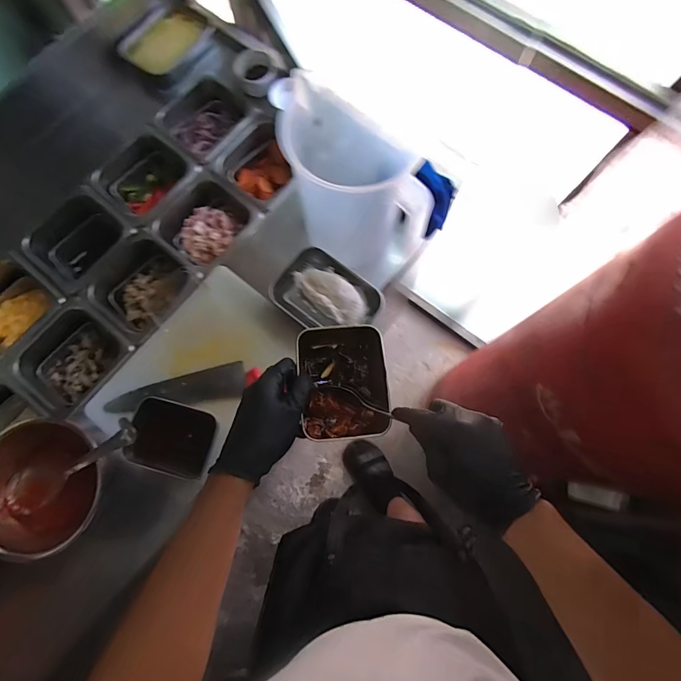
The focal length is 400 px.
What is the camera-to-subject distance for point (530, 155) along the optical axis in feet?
3.724

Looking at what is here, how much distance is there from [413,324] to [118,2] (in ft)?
3.850

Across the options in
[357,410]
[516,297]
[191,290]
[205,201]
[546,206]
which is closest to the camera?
[357,410]

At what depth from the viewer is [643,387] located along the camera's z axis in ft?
1.439

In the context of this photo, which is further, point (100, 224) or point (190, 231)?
point (100, 224)

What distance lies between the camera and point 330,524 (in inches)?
28.68

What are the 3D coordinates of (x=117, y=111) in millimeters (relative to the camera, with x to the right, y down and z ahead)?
(-490, -503, 867)

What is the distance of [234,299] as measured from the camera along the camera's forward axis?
75.6 centimetres

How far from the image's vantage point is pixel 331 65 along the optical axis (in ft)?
3.796

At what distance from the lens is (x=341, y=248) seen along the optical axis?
67.6 centimetres

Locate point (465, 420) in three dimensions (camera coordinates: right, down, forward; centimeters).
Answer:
(12.2, 7.8, 38.9)

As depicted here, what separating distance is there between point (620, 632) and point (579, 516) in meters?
0.891

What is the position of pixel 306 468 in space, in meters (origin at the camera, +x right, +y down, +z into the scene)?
(-0.120, 0.447, 1.381)

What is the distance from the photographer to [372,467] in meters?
1.338

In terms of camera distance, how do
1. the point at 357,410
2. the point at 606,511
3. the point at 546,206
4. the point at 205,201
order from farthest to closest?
the point at 546,206
the point at 606,511
the point at 205,201
the point at 357,410

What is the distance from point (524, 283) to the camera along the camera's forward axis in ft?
4.166

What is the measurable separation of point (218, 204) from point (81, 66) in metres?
0.379

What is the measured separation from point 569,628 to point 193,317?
2.202ft

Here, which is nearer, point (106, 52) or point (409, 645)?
point (409, 645)

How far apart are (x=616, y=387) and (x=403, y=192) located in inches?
13.61

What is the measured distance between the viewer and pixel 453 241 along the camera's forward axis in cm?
133.7

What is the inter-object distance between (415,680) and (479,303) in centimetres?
119.4

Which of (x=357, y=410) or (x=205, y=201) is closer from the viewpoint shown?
(x=357, y=410)
